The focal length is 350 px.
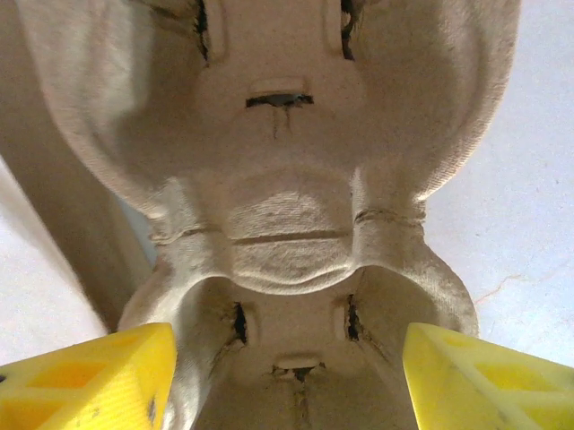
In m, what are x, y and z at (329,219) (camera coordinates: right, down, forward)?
(0.011, 0.001, 0.089)

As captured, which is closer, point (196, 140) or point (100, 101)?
point (100, 101)

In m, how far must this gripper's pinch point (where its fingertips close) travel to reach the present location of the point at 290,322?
0.052

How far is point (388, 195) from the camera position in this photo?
95 millimetres

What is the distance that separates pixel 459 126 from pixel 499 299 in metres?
0.142

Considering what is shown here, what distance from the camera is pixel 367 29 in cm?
10.2

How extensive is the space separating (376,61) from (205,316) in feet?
0.328

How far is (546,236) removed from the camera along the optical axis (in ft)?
0.576

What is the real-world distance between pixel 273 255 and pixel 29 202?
0.297 ft

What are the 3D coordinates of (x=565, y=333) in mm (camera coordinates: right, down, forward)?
(155, 66, 193)

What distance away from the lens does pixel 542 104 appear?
0.156 metres

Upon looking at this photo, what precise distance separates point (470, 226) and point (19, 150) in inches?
7.52

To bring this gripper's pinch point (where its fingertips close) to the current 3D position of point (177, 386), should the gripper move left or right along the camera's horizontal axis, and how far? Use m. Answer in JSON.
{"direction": "left", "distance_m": 0.035}

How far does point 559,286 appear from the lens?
184 mm

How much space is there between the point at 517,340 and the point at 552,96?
12.9 centimetres

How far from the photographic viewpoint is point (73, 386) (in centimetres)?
7.1

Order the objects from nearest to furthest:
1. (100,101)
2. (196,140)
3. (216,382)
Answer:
1. (100,101)
2. (196,140)
3. (216,382)

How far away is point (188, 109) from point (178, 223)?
38 mm

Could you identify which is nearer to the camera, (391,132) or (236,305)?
(391,132)

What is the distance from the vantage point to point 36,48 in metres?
0.072

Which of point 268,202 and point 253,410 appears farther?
point 253,410

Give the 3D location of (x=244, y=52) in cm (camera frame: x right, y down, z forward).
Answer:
(-1.3, -5.2, 11.2)

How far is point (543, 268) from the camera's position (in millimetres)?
181

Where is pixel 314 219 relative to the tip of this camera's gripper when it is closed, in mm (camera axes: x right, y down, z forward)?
(6, -33, -5)

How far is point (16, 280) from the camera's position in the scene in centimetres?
13.6

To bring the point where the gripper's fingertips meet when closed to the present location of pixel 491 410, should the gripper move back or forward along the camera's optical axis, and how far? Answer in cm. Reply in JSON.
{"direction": "back", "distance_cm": 3.8}

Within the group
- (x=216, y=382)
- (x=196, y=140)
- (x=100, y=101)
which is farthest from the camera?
(x=216, y=382)
